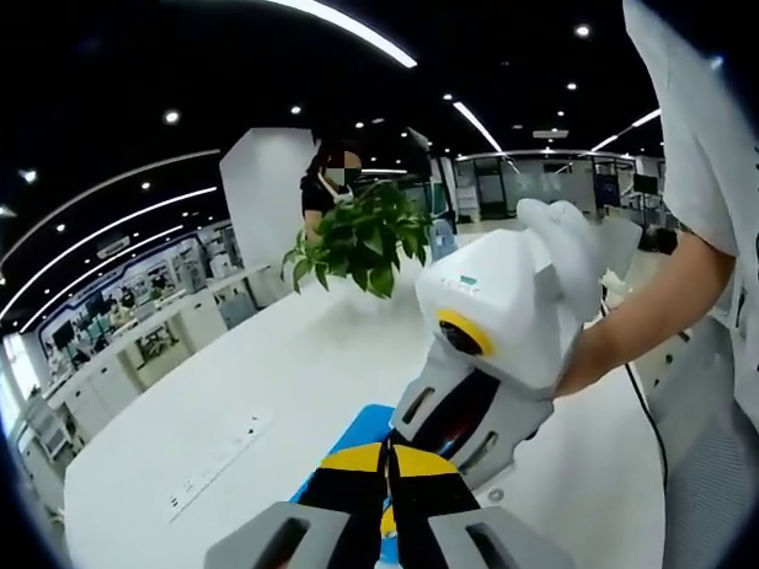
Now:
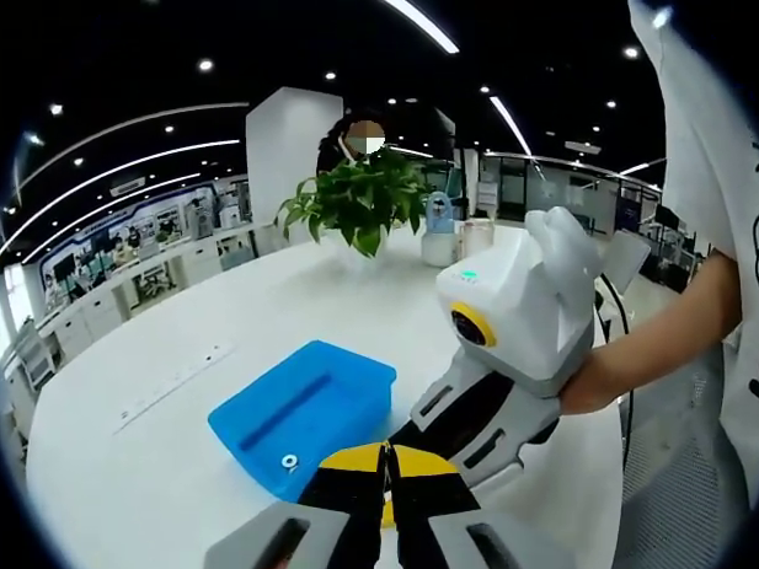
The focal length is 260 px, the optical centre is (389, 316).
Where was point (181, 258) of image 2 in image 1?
[180, 315]
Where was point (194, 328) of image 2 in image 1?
[222, 398]
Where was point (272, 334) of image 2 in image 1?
[310, 396]
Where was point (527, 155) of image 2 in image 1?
[498, 152]
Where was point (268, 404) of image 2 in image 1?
hidden
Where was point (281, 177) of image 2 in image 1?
[265, 219]
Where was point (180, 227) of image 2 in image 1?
[172, 282]
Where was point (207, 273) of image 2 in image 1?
[212, 328]
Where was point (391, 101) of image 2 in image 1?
[359, 125]
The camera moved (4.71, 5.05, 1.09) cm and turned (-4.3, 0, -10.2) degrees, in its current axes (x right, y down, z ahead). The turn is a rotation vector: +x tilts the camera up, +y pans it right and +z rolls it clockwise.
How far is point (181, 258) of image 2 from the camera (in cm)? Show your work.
Match in image 1: (180, 315)
Lens distortion: too large to triangulate
Depth by eye ≈ 175.9 cm
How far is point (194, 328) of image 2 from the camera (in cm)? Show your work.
Match in image 1: (222, 398)
Lens distortion: too large to triangulate
Depth by eye ≈ 46.3 cm
